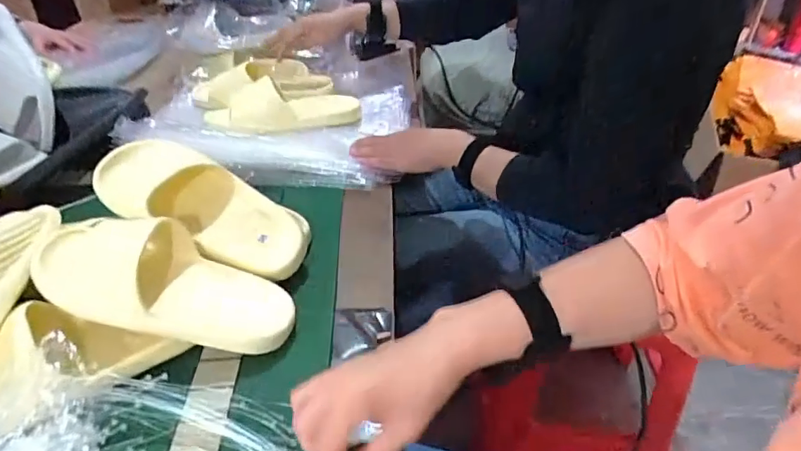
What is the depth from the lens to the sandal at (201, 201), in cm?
54.0
